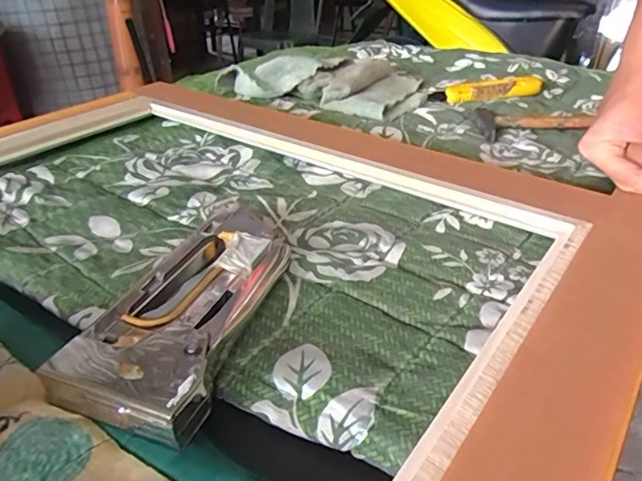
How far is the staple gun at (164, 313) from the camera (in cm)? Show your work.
Edges: (65, 409), (273, 226)
Physical span ≈ 16.8 cm
Apparent span = √((273 - 65)² + (409 - 226)²) = 277 px
Focal length ≈ 500 px
Distance from the camera = focal length × physical span / apparent span = 500 × 16.8 / 277 = 30.3 cm
